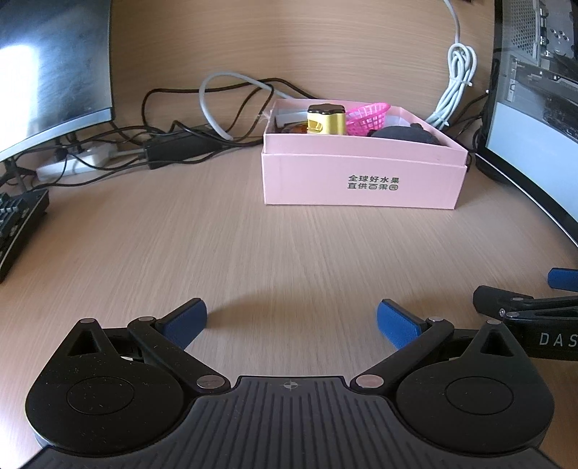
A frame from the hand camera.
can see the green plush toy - Nope.
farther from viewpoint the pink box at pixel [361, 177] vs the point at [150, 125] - The point at [150, 125].
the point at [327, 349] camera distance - 141 mm.
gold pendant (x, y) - No gold pendant visible.
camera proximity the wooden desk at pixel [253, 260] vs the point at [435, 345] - The point at [435, 345].
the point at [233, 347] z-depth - 142 mm.
